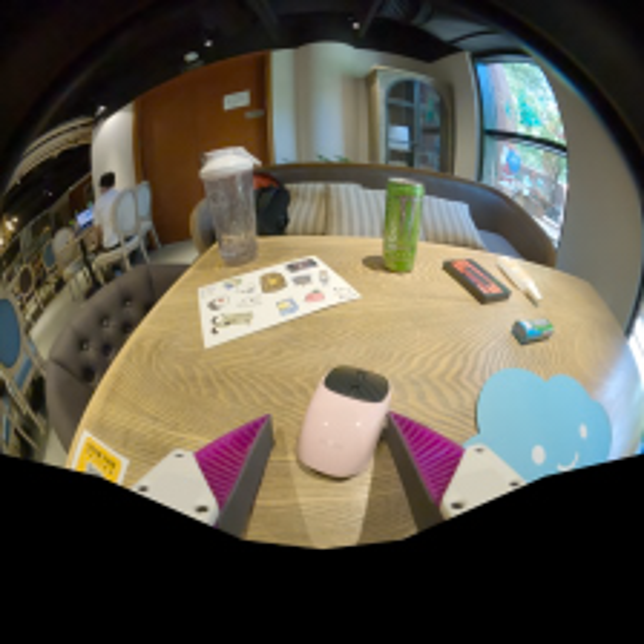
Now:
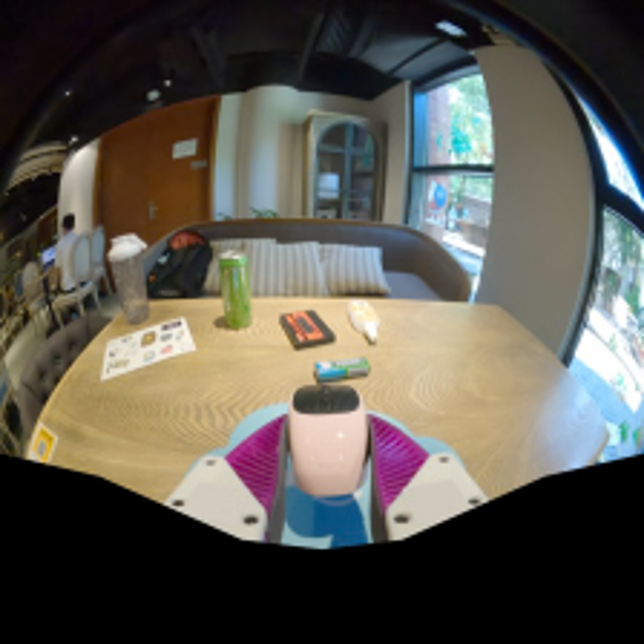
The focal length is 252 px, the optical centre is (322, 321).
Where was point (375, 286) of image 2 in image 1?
[472, 241]
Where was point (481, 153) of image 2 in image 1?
[551, 130]
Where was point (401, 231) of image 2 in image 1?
[485, 190]
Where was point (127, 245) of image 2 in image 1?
[233, 159]
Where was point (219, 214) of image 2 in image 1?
[284, 160]
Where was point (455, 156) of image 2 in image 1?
[525, 127]
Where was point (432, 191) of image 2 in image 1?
[504, 155]
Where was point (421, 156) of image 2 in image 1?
[491, 120]
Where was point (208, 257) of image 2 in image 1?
[286, 199]
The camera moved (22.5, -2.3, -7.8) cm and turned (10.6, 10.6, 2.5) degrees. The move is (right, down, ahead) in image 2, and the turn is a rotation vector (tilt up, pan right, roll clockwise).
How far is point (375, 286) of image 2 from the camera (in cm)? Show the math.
Same point in image 1: (472, 241)
Lens distortion: too large to triangulate
Depth by eye ~ 119.8 cm
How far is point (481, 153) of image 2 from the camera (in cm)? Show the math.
Same point in image 1: (551, 130)
Lens distortion: too large to triangulate
Depth by eye ~ 118.2 cm
